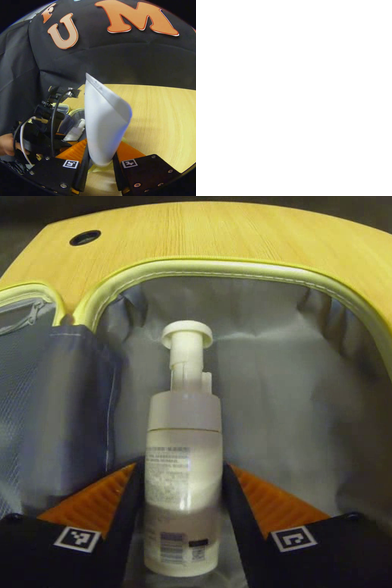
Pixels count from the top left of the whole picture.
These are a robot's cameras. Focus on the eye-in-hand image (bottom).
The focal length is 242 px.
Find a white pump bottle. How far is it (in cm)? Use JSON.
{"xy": [184, 451], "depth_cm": 11.9}
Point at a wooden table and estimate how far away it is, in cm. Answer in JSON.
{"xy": [273, 235], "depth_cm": 31.4}
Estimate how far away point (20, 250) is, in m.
0.403
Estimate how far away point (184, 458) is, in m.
0.117
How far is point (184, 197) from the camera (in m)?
0.346
